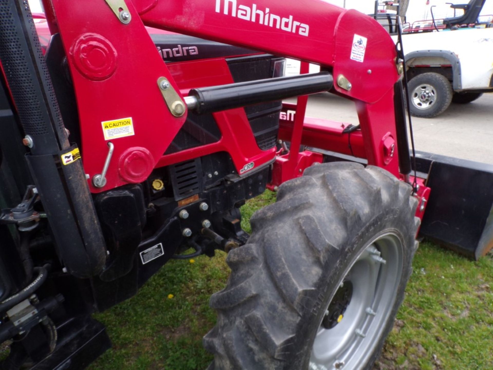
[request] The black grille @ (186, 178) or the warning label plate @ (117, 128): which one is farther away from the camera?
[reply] It's the black grille.
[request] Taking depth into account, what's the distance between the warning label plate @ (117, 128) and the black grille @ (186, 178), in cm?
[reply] Somewhere around 54.7 centimetres.
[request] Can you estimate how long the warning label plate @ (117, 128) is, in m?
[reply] It comes to about 0.107 metres.
